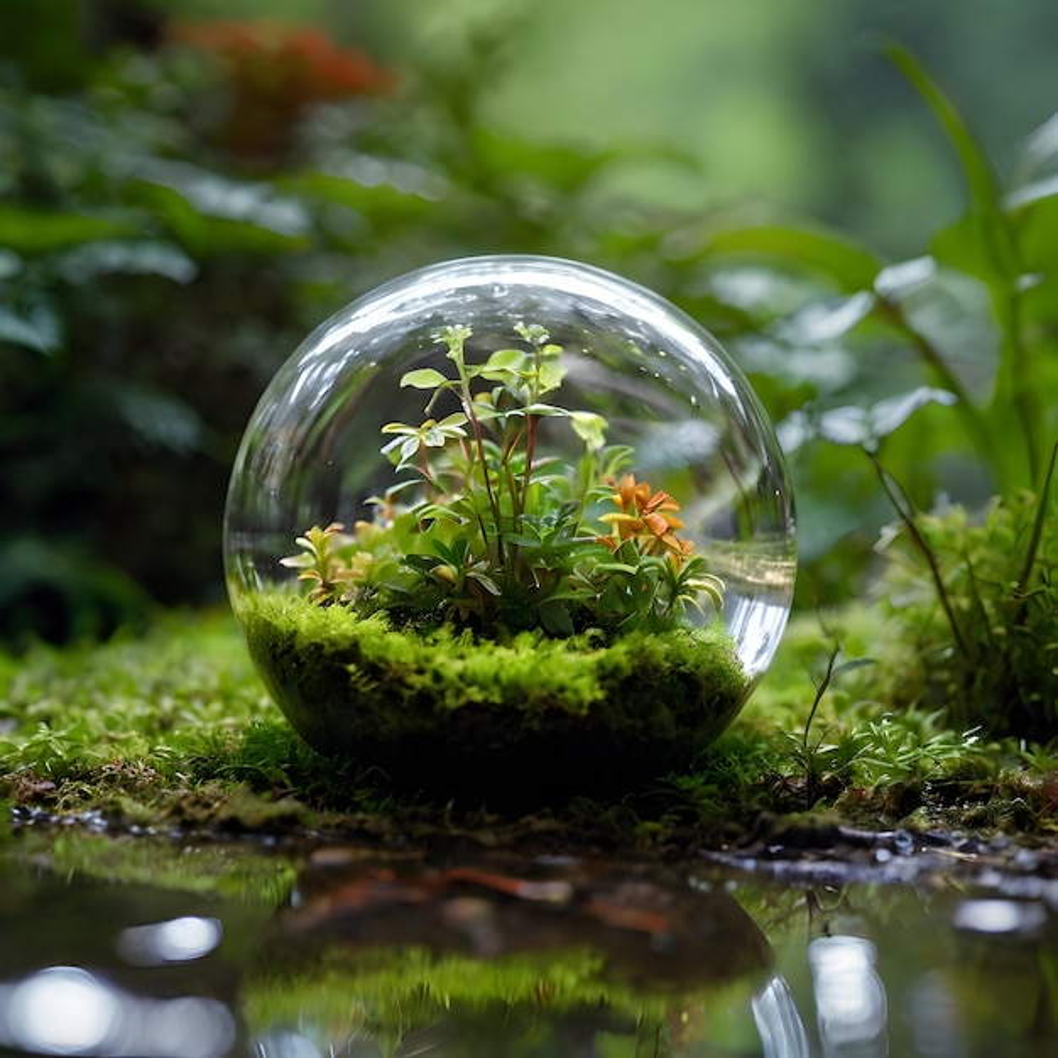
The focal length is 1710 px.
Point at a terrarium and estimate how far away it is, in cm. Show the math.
Location: (509, 534)
Endpoints: (225, 514), (793, 550)
Apparent size = √((793 - 225)² + (550 - 514)²) = 569 px
Physical size ≈ 15.0 cm
Distance from the camera = focal length × physical size / apparent size = 1710 × 15.0 / 569 = 45.1 cm
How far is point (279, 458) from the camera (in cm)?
46.2
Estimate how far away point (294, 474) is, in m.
0.459
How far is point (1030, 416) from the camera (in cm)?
58.6
